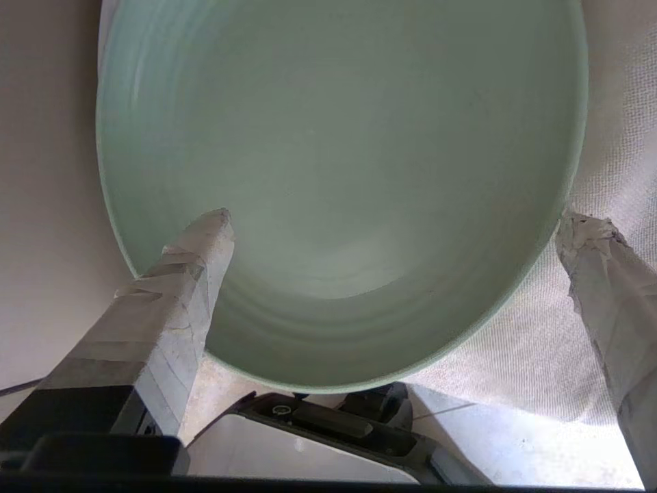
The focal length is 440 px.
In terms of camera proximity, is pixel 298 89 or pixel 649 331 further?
pixel 298 89

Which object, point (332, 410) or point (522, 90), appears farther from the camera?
point (332, 410)

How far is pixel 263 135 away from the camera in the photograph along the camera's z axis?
19.0 cm

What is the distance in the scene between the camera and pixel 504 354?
0.140 m

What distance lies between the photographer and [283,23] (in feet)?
0.577

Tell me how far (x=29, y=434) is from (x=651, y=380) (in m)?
0.101

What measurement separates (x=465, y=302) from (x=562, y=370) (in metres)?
0.038

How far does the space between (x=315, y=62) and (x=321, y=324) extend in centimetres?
10.4

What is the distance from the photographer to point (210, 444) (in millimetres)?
546

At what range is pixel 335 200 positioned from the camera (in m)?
0.176

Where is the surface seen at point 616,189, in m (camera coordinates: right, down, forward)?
(0.082, -0.016, 0.117)

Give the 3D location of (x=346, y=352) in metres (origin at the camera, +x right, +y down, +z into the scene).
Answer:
(0.007, 0.040, 0.166)

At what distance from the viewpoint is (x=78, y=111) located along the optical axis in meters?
0.226

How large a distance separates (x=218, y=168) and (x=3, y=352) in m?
0.125

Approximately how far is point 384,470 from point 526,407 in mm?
317

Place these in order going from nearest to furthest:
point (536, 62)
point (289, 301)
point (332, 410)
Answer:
point (536, 62) < point (289, 301) < point (332, 410)

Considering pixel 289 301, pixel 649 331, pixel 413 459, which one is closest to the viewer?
pixel 649 331

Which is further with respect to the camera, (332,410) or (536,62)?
(332,410)

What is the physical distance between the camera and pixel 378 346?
16.0cm

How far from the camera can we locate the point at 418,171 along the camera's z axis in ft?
0.498

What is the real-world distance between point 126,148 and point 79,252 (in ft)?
0.211

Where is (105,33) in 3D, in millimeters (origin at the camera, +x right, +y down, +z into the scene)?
(-104, -100, 213)

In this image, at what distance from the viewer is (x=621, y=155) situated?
0.115m
